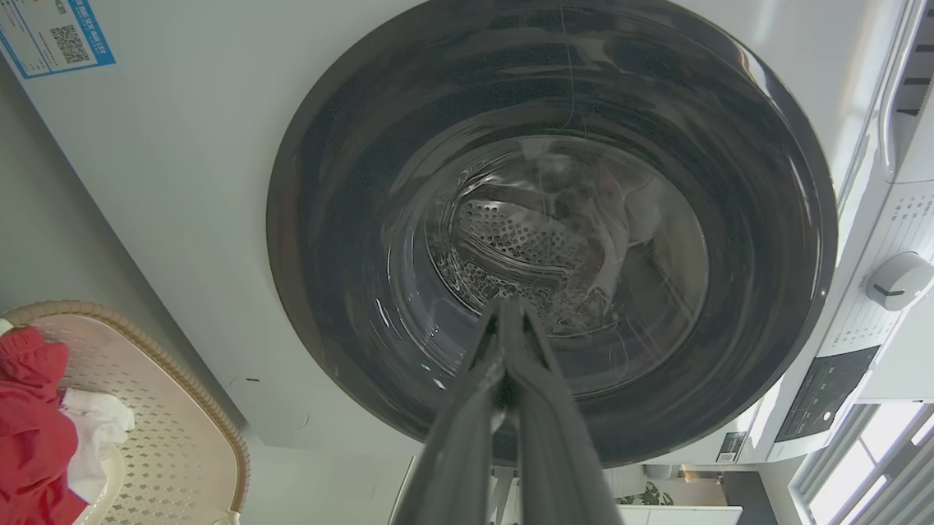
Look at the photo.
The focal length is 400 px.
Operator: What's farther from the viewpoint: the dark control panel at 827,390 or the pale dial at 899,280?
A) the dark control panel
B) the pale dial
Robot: A
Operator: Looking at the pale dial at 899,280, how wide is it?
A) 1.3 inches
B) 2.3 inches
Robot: B
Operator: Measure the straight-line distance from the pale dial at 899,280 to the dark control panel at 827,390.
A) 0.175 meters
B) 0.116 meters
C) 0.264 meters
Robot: A
